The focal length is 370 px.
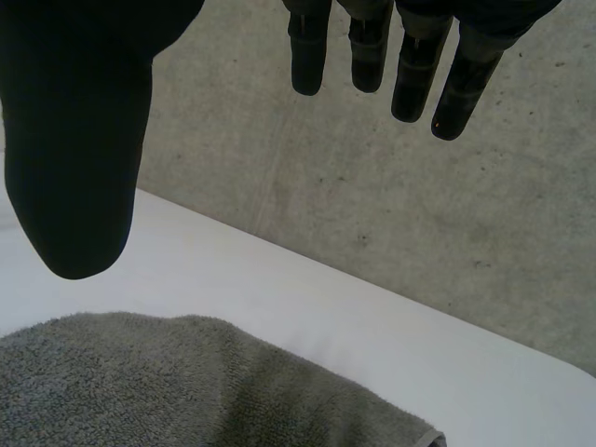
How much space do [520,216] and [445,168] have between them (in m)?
0.145

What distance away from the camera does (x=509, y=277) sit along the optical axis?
63.0cm

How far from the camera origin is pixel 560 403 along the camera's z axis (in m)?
0.472

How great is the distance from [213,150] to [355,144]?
29.0 cm

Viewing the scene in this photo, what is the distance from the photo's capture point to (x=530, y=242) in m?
0.612

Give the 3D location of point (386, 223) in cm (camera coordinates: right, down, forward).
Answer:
(17.0, 0.6, 67.7)

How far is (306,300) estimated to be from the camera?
1.772 feet

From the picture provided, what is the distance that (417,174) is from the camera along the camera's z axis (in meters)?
0.647

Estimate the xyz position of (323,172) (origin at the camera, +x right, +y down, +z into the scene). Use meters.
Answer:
(0.055, -0.090, 0.696)

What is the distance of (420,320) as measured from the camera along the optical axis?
1.953 ft

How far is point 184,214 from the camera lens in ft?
2.445

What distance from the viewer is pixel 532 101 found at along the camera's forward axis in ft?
1.893

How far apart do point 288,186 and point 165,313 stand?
0.380m

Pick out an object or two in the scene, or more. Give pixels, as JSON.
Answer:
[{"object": "towel", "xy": [187, 382]}]

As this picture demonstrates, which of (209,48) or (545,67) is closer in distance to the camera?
(545,67)

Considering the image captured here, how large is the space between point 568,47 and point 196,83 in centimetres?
64.5

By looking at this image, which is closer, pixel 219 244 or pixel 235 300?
pixel 235 300
